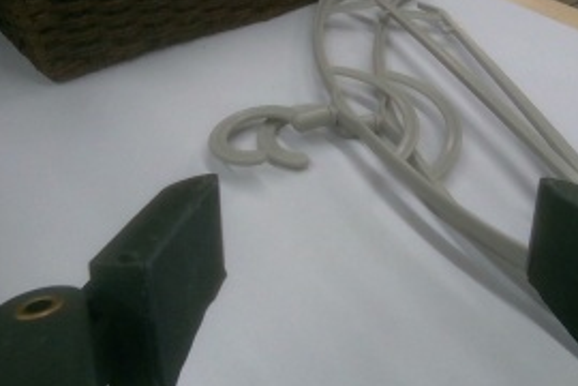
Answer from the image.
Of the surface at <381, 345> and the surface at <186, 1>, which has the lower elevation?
the surface at <381, 345>
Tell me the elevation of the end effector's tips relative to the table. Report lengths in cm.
roughly 12.2 cm
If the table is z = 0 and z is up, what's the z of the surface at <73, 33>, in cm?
roughly 3.5 cm
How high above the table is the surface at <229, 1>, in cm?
roughly 2.6 cm
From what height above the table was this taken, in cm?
roughly 20.5 cm
